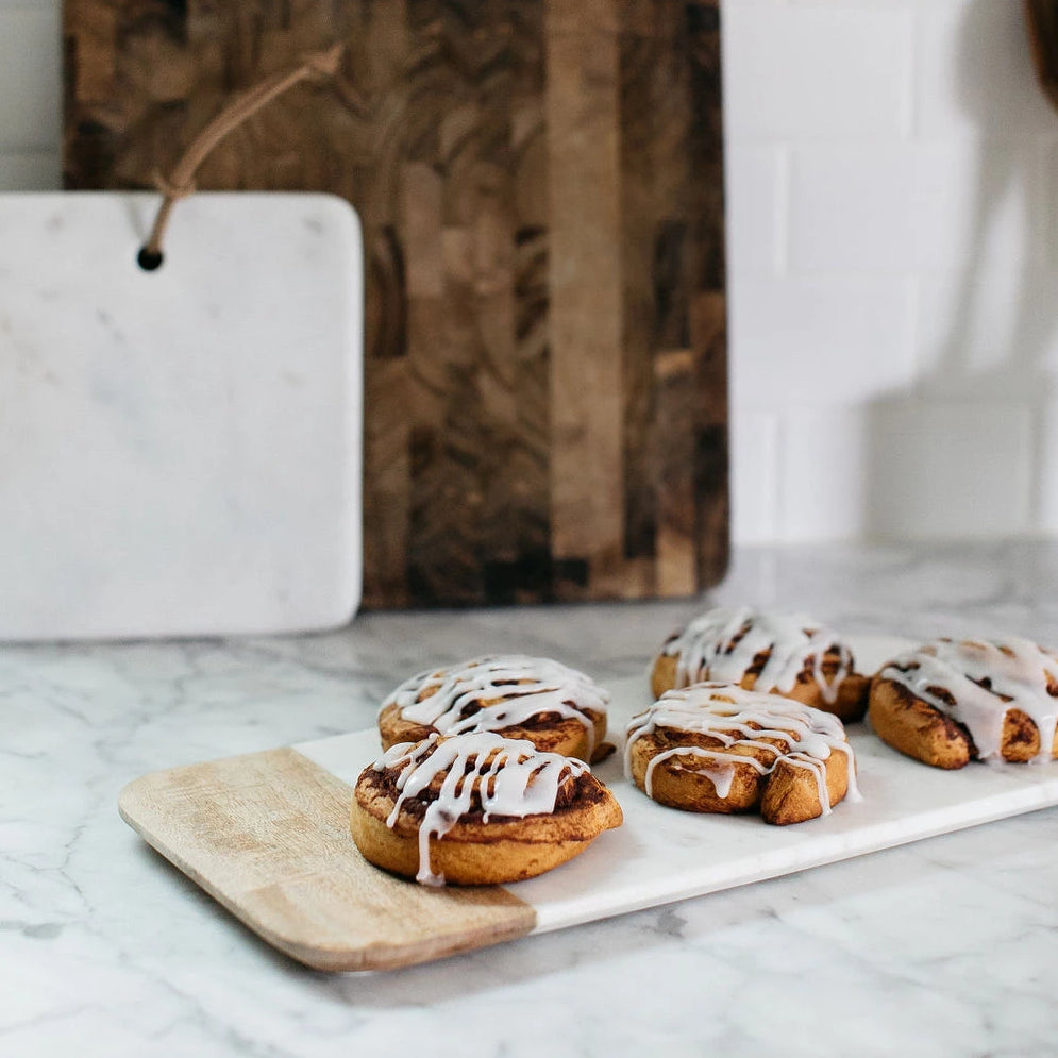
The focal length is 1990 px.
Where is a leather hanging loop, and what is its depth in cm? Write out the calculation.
Location: (219, 131)
Edge pixels: (138, 258), (338, 44)
Size in the image = √((338 - 138)² + (258 - 44)²) = 293 px
Physical size ≈ 13.4 cm
Distance = focal length · physical size / size in the image = 1990 · 13.4 / 293 = 91.0 cm
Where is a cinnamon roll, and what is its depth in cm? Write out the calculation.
Location: (477, 810)
Edge pixels: (352, 812), (620, 808)
Size in the image = √((620 - 352)² + (812 - 808)²) = 268 px
Physical size ≈ 8.2 cm
Distance = focal length · physical size / size in the image = 1990 · 8.2 / 268 = 60.9 cm
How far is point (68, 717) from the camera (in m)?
0.798
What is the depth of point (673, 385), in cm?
101.7
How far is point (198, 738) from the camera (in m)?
0.768
